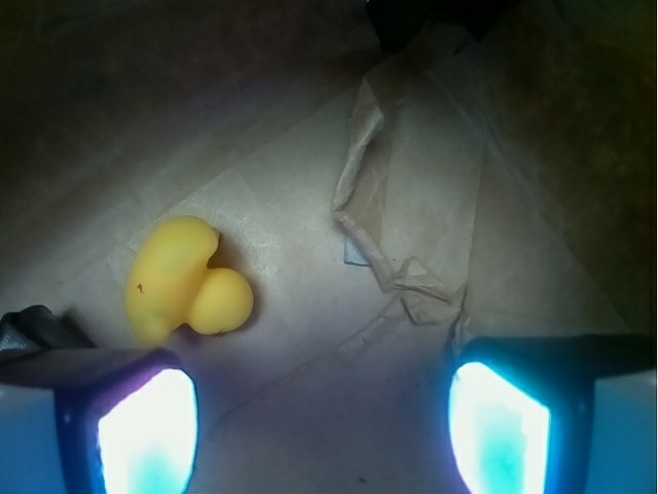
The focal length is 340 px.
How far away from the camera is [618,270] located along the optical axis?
9.7 centimetres

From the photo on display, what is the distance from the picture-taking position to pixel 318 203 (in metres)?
0.103

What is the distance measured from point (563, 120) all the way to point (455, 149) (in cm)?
3.1

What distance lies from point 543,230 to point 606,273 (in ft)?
0.080

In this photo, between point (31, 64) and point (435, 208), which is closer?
point (31, 64)

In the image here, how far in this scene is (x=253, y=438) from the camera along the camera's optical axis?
9.6 centimetres

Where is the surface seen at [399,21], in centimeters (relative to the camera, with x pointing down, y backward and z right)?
(-6.7, -9.4, 2.5)

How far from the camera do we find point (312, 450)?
0.314 feet

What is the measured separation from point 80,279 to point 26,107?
0.049 meters

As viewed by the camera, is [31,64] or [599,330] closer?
[31,64]

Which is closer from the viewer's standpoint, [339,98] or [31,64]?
[31,64]

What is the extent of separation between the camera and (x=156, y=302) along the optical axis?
73mm

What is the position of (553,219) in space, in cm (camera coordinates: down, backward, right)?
(-1.0, -10.0, 7.4)

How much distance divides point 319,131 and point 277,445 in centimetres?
9.4

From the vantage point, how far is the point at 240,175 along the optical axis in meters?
0.103

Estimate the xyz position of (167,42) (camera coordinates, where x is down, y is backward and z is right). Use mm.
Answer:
(-55, -85, -38)

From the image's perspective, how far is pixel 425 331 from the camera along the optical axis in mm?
100

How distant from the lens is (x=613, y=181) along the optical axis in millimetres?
91

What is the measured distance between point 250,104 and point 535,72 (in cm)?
8.2

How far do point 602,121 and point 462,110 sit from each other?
3.9 centimetres

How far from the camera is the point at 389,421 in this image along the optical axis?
9.7 cm
